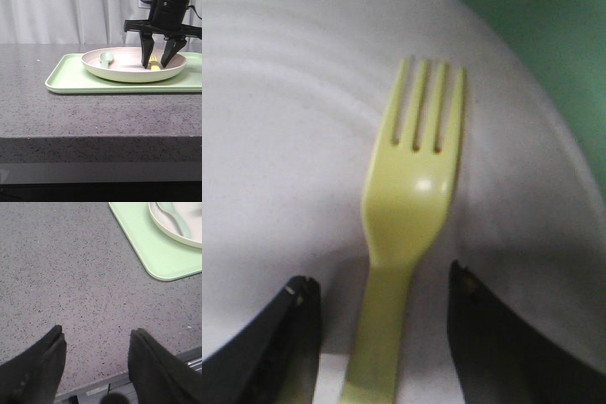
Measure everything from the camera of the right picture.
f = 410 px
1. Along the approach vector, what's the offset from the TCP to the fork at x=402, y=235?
It's 0.8cm.
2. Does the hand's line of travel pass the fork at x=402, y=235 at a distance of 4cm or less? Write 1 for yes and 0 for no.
1
